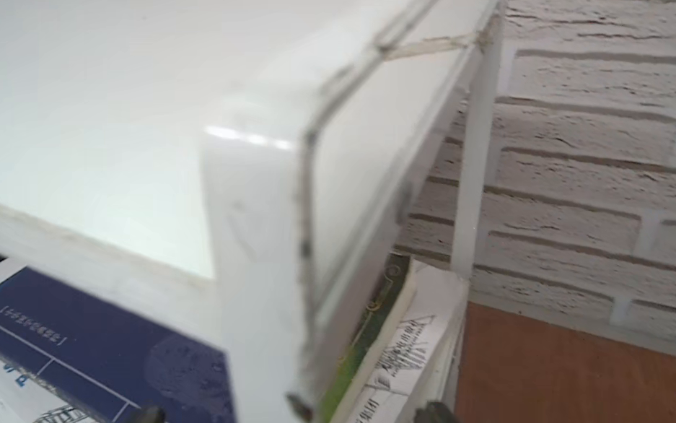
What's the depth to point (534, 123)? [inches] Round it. About 19 inches.
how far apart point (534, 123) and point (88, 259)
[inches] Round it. Looks like 18 inches.
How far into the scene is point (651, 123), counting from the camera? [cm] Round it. About 44 centimeters.
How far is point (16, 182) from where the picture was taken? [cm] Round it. Maybe 9 centimeters.
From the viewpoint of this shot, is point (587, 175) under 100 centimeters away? yes
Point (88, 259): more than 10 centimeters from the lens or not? no
